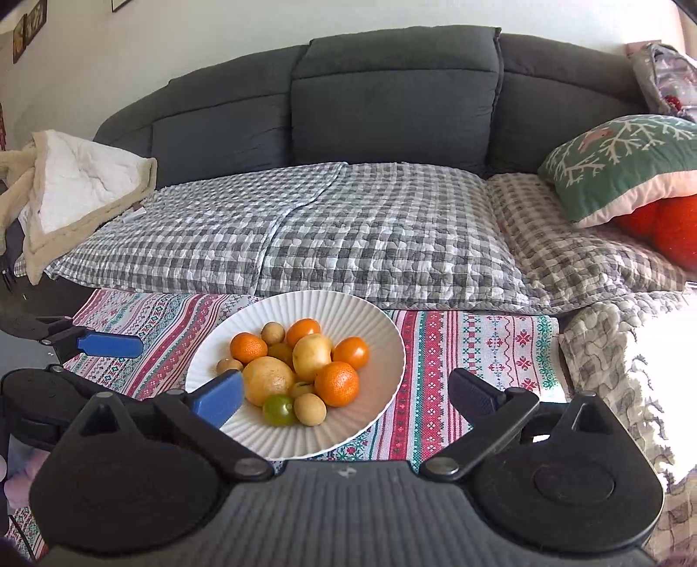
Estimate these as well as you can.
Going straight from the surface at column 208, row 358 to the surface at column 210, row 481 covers 290 mm.
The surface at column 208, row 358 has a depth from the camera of 312 mm.
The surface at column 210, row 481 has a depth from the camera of 49 mm.
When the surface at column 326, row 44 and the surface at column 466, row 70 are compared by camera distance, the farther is the surface at column 326, row 44.
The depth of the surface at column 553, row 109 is 582 mm.
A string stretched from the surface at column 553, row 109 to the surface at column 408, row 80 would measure 378 mm.
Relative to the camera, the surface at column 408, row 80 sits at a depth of 673 mm.
